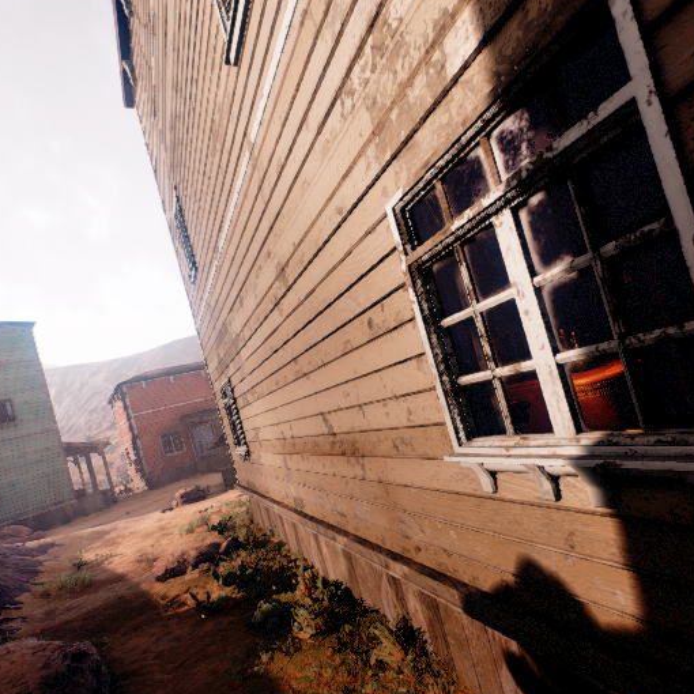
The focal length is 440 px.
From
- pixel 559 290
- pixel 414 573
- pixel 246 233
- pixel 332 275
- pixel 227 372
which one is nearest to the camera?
pixel 414 573

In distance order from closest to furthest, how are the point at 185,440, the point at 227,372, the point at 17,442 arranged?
the point at 227,372 → the point at 17,442 → the point at 185,440

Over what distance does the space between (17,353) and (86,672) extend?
25225mm

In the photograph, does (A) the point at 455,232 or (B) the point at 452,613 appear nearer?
(A) the point at 455,232

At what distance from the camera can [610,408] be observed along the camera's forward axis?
3.52 m

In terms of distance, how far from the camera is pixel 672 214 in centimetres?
126

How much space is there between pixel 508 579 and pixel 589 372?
2537 millimetres

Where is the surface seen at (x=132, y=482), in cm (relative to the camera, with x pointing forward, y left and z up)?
(3591, 1774, -1136)

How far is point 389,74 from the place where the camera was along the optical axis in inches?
92.5

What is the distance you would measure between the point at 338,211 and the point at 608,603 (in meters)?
2.74

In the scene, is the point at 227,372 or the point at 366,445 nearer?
the point at 366,445

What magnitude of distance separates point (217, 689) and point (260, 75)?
5611 millimetres

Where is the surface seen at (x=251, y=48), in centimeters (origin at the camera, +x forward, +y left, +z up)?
(399, 81, 254)

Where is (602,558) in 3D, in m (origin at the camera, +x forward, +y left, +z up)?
(1.69, -1.05, -0.87)

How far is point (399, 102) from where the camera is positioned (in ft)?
7.72

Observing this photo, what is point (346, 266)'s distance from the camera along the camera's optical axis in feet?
10.6

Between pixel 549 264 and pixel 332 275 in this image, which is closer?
pixel 332 275

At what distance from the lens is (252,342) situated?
6.26m

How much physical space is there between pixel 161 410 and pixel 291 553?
992 inches

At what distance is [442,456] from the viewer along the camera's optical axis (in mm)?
2565

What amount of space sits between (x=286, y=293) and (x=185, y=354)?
266ft

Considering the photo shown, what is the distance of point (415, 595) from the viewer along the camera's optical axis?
352cm

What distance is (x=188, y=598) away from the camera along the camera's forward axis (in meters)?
6.68
